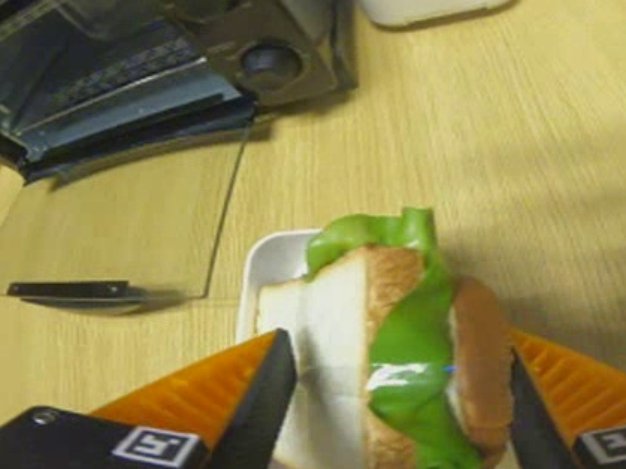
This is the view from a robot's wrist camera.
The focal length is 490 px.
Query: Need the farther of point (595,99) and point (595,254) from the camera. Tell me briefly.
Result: Measured from the camera, the farther of point (595,99) and point (595,254) is point (595,99).
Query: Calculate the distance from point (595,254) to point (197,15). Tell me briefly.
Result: The Euclidean distance from point (595,254) to point (197,15) measures 10.0 inches.
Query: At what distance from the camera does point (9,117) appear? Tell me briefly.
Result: The distance between the lens and point (9,117) is 15.6 inches.
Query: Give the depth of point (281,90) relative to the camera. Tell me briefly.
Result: The camera sees point (281,90) at a depth of 11.9 inches.
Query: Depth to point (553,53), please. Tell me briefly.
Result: The estimated depth of point (553,53) from the camera is 10.7 inches.
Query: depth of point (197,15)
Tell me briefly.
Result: Point (197,15) appears at a camera distance of 9.4 inches.
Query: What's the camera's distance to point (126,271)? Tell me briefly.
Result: Relative to the camera, point (126,271) sits at a depth of 13.3 inches.
